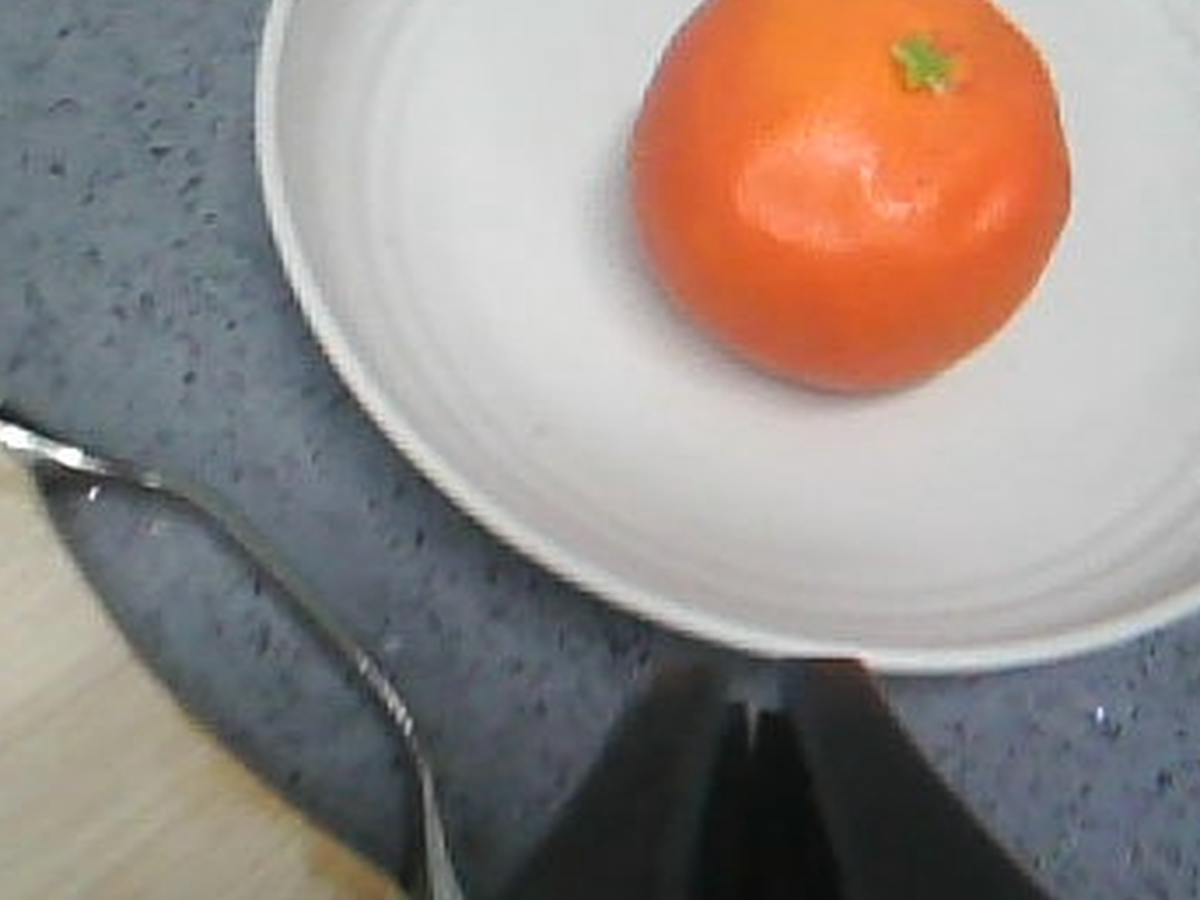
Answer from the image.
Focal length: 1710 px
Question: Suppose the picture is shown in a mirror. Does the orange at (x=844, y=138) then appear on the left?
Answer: yes

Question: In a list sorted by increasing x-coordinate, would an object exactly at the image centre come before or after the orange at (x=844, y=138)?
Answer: before

